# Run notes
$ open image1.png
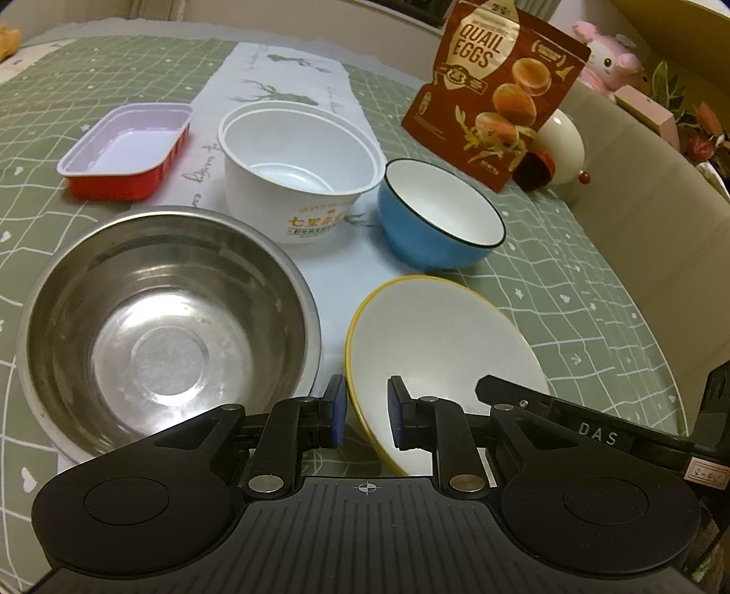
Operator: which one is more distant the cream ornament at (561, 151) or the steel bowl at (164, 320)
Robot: The cream ornament is deeper.
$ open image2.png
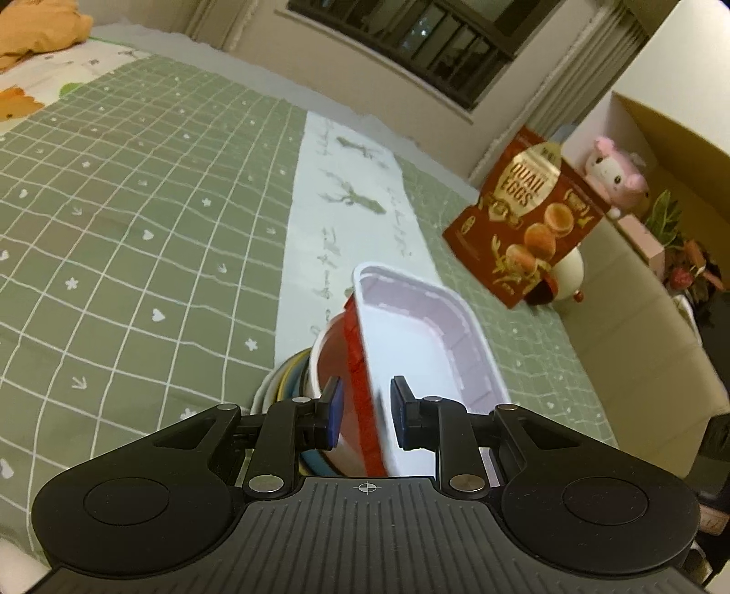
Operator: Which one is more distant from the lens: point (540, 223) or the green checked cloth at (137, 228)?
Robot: It's point (540, 223).
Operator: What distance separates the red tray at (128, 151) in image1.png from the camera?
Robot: About 0.289 m.
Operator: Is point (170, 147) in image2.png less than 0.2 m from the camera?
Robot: no
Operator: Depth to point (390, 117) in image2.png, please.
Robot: Somewhere near 1.985 m.
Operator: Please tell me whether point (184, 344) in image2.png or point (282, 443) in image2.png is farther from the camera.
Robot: My answer is point (184, 344) in image2.png.
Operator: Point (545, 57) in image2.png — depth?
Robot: Somewhere near 1.597 m.
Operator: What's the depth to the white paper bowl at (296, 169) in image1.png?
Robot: The white paper bowl at (296, 169) in image1.png sits about 0.346 m away.
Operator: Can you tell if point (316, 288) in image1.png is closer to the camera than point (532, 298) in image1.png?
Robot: yes
